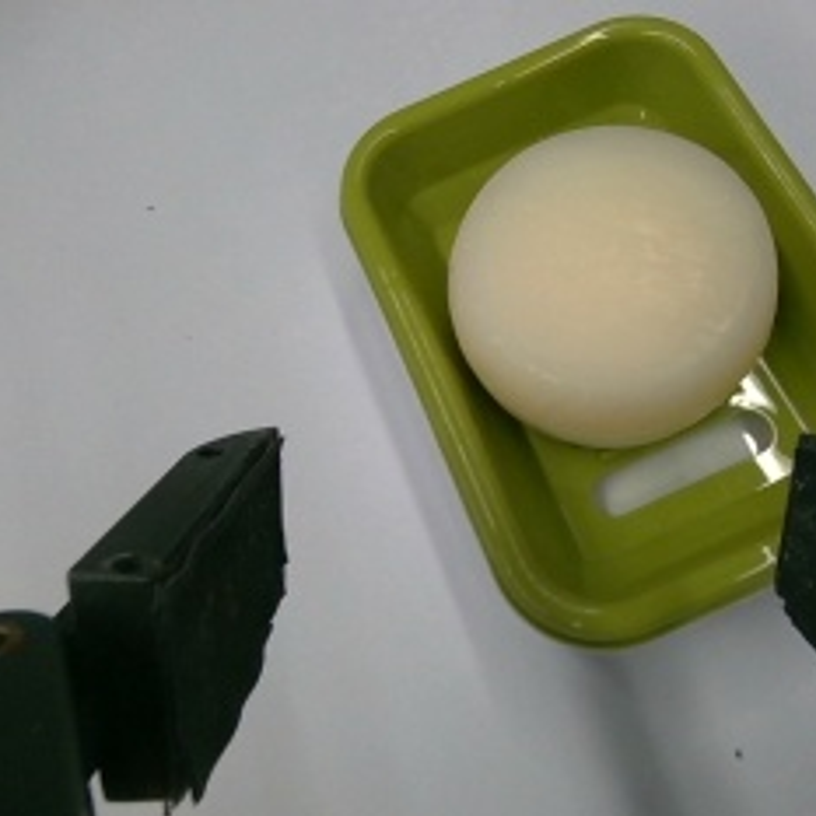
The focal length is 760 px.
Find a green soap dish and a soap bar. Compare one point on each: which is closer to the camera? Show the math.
Green soap dish: at (625, 534), depth ~ 16.9 cm
Soap bar: at (611, 260), depth ~ 14.3 cm
Comparison: 14.3 < 16.9
Answer: soap bar
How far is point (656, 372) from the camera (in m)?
0.142
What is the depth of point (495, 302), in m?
0.151
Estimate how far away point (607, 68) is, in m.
0.182
